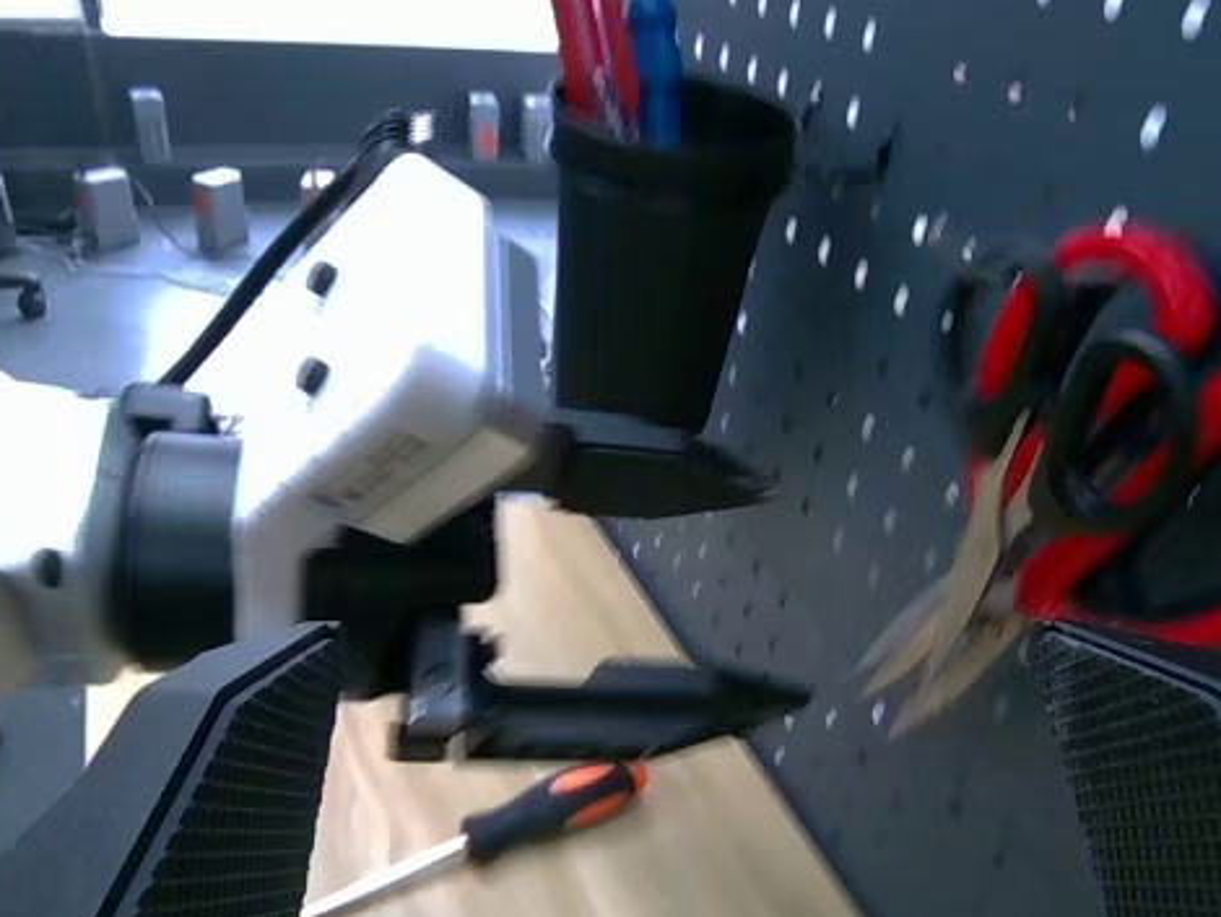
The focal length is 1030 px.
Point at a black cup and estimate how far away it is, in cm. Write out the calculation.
Location: (658, 222)
Endpoints: (559, 240), (750, 261)
Apparent span = √((750 - 559)² + (261 - 240)²) = 192 px
Physical span ≈ 6.0 cm
Depth = focal length · physical span / apparent span = 1030 · 6.0 / 192 = 32.2 cm
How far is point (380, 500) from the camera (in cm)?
16.3
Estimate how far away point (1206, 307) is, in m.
0.194
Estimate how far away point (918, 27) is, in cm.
29.2
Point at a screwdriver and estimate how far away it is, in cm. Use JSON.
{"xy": [588, 793], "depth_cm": 43.1}
